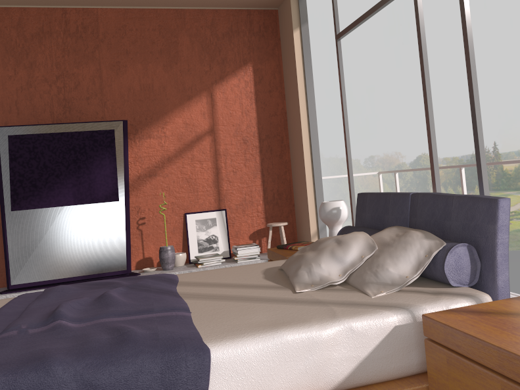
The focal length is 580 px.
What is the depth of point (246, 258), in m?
6.29
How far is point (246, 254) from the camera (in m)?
6.28
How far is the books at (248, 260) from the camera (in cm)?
629.0
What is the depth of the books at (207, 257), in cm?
618.6
